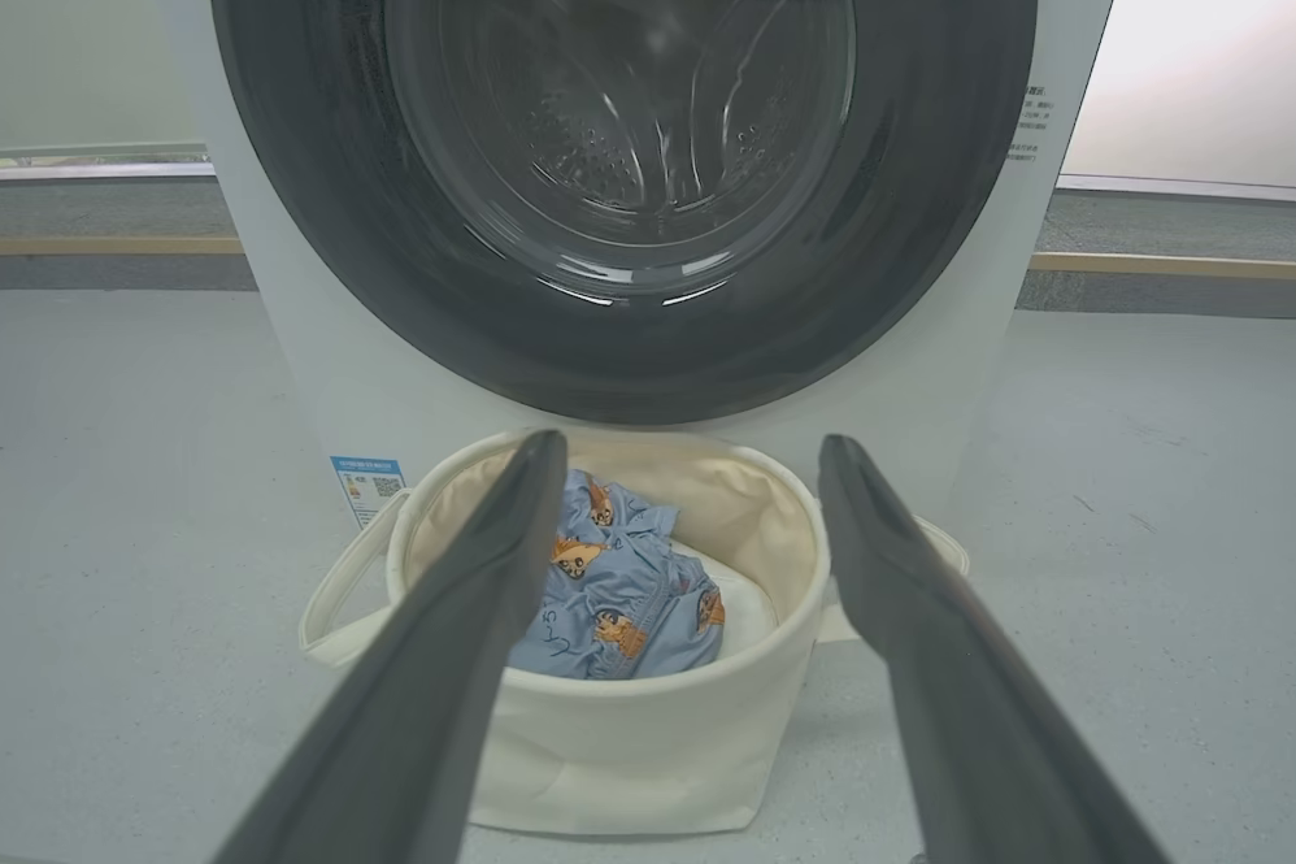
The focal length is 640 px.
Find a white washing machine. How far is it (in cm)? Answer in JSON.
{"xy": [640, 164], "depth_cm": 49.0}
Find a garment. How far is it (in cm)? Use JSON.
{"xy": [629, 625], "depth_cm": 45.4}
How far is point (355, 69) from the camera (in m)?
0.415
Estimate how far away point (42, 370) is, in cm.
102.6
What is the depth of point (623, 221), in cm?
50.7
